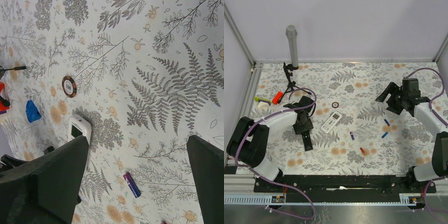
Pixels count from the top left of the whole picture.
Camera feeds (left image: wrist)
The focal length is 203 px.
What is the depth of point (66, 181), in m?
0.11
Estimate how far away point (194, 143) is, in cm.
13.3
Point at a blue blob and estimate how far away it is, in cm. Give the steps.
Pixel: (32, 112)
Opposite edges: (27, 102), (36, 120)
Size in the image = √((36 − 27)² + (120 − 102)²) = 20 px
Real size ≈ 4.9 cm
Distance from the camera = focal length × real size ÷ size in the image = 203 × 4.9 ÷ 20 = 49.7 cm
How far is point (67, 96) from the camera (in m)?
0.38
